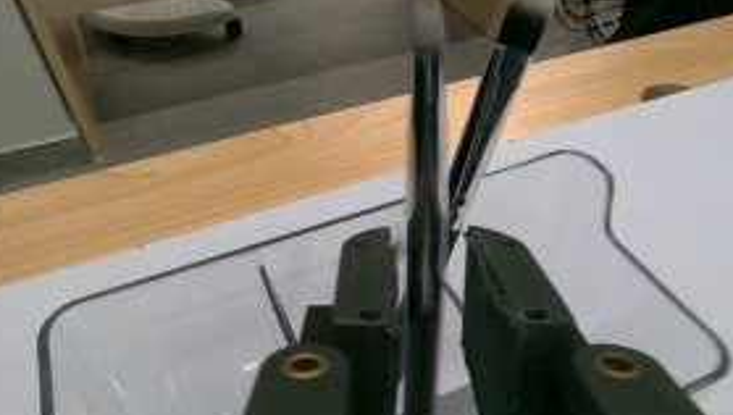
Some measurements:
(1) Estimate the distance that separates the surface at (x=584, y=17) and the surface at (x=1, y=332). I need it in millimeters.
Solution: 1902 millimeters
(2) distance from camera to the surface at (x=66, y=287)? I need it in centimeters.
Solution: 24.5 centimeters
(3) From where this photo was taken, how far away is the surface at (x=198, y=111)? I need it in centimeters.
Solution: 147.8 centimeters
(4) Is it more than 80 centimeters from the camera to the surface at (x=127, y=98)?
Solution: yes
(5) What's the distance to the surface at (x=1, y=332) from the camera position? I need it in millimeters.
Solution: 228 millimeters
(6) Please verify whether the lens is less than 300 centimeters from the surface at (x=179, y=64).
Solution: yes
